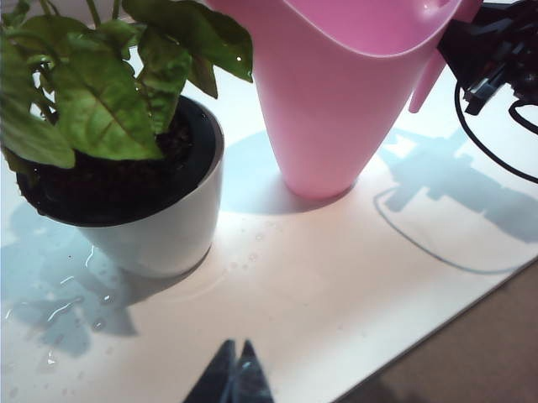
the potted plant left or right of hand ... Left
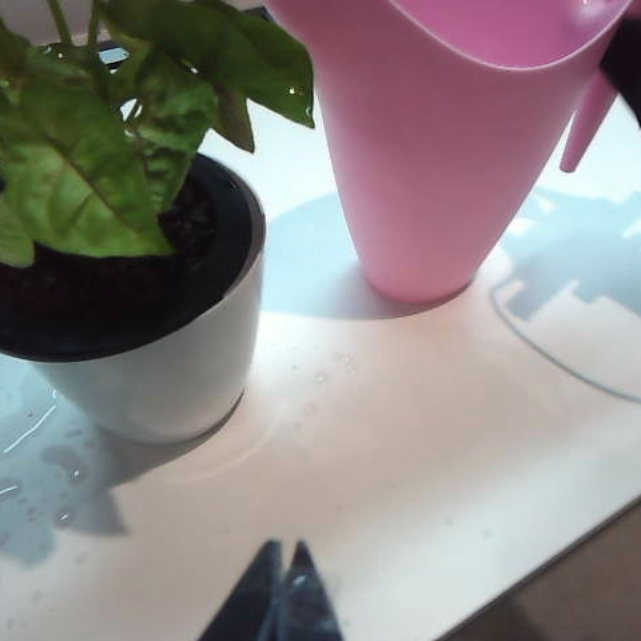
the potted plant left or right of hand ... Left
